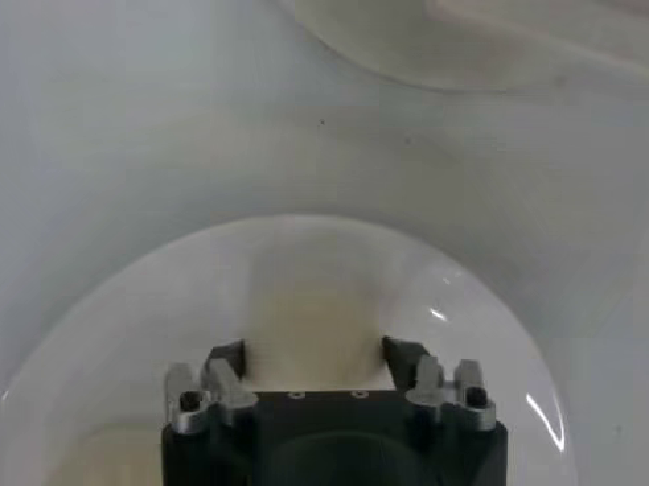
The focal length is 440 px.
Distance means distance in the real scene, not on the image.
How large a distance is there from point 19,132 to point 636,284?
0.381 metres

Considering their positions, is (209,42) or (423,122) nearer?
(209,42)

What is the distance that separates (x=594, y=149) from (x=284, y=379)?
244 millimetres

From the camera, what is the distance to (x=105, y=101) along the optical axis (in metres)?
0.225

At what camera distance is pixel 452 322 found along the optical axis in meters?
0.253

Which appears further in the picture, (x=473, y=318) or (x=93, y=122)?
(x=473, y=318)

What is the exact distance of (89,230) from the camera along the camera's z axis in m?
0.222

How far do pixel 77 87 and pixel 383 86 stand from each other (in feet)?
0.555

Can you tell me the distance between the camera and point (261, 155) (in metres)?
0.244

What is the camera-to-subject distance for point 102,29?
22.6cm

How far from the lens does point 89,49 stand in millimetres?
224

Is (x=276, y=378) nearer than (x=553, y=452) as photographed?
Yes

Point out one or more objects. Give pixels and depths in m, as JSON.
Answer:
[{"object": "bun", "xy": [315, 309], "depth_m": 0.237}]

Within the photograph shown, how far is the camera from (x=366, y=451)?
0.131m

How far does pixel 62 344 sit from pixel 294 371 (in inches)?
4.57

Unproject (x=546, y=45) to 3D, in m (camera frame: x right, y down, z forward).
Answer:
(0.140, -0.125, 0.285)

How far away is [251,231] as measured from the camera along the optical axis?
0.713ft

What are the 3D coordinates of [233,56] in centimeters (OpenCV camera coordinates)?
(-5.1, -10.4, 24.1)
